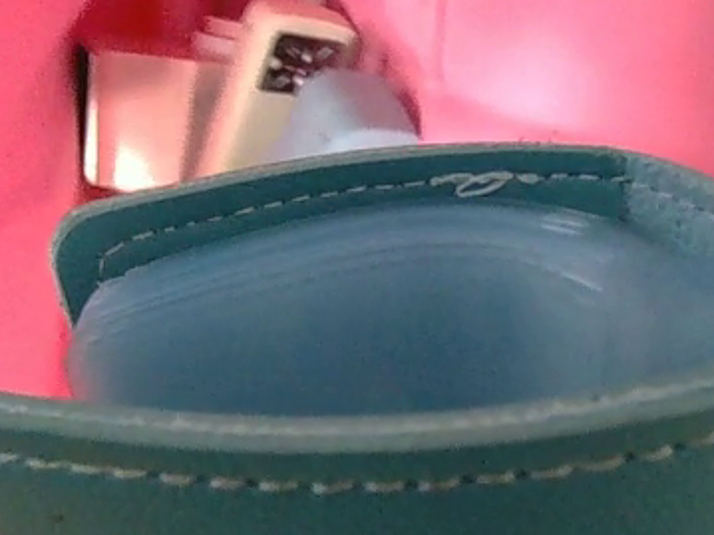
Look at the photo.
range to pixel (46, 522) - 5.4 cm.
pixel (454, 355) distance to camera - 10.3 cm.
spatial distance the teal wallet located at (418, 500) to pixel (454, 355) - 5.8 cm.
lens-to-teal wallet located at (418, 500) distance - 4.6 cm.
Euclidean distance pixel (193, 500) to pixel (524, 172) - 6.6 cm.
